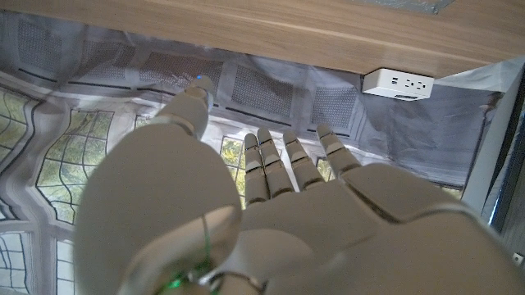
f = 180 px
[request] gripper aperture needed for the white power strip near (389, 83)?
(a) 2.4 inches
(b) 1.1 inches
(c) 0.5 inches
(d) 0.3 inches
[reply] a
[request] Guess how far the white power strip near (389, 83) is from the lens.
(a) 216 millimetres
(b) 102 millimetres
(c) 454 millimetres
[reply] c
